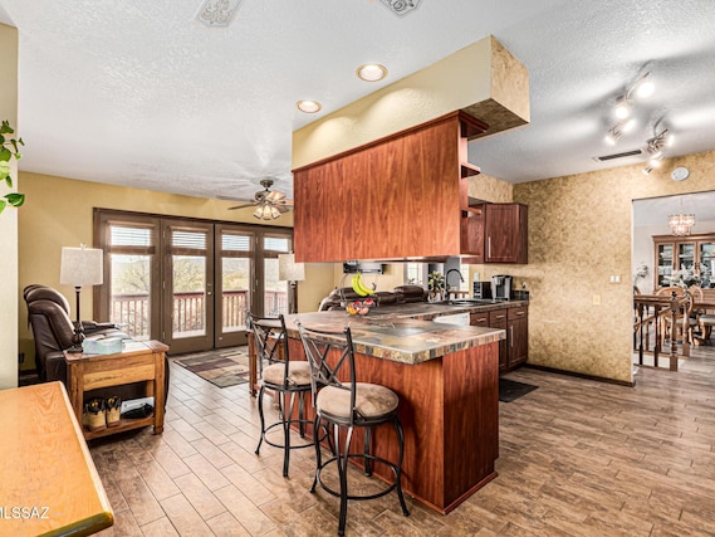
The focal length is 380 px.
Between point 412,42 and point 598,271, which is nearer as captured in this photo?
point 412,42

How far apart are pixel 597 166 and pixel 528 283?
1.77m

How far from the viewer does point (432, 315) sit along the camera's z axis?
12.6 feet

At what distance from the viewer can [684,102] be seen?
9.87ft

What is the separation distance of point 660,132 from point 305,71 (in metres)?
3.36

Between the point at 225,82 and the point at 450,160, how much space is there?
5.37 feet

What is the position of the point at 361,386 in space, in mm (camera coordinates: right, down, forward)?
(19, 692, 2200)

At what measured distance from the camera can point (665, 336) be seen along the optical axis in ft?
24.4

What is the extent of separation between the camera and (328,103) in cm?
293

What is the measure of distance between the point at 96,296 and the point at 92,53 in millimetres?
4141

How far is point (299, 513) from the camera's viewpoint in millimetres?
2098

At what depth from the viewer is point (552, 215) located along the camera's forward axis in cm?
540

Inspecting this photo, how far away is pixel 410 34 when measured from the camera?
2.08m

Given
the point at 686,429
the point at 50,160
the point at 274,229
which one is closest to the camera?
the point at 686,429

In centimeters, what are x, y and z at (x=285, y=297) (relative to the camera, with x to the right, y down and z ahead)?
(-147, 59, 762)

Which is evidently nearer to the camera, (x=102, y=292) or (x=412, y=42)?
(x=412, y=42)

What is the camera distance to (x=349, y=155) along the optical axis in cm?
300

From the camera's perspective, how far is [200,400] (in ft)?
12.9

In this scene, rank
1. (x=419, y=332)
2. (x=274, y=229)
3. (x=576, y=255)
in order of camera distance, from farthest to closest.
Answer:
(x=274, y=229), (x=576, y=255), (x=419, y=332)

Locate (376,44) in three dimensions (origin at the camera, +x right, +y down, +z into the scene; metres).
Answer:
(0.11, -1.29, 2.16)

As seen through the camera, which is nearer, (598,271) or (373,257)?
(373,257)

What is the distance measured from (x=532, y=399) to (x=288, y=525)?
10.3 ft

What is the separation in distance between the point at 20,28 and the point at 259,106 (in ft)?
4.76
